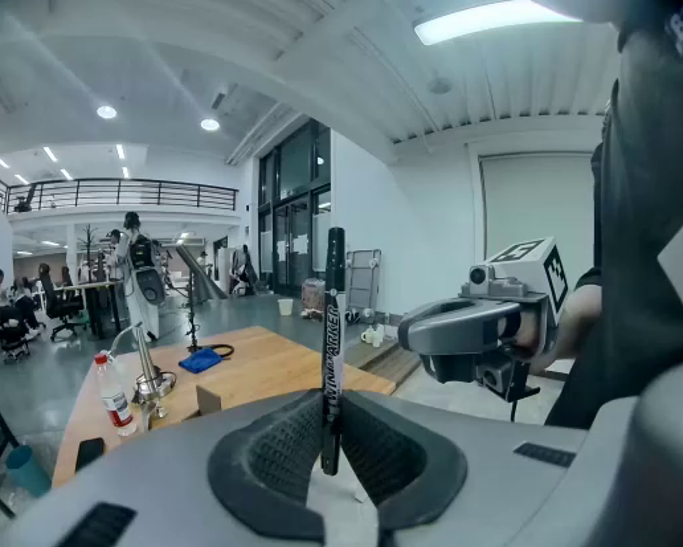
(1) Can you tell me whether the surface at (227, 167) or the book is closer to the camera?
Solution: Can't see any book
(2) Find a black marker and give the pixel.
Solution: (331, 342)
